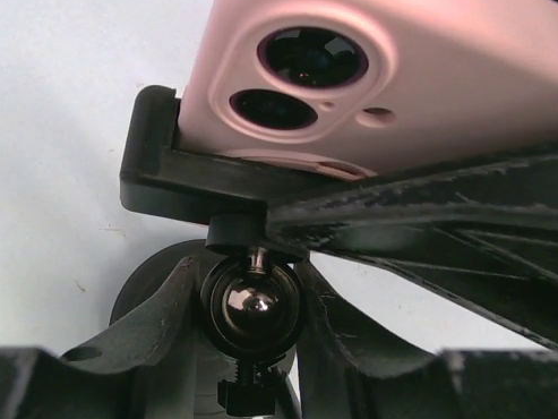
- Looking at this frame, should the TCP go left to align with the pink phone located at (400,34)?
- no
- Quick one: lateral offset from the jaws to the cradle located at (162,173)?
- left: 2.0 cm
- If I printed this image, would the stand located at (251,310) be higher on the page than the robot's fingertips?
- no
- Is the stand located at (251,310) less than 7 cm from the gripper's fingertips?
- yes
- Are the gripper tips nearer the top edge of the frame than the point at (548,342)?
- yes
